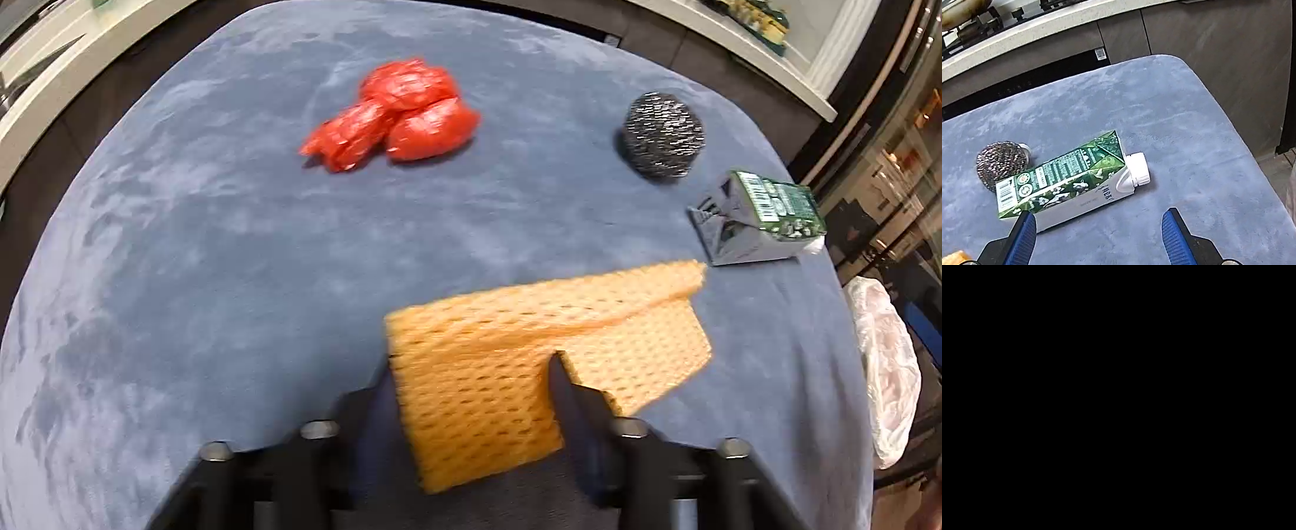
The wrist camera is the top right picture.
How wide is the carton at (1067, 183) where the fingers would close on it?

56 millimeters

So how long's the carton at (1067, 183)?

128 millimeters

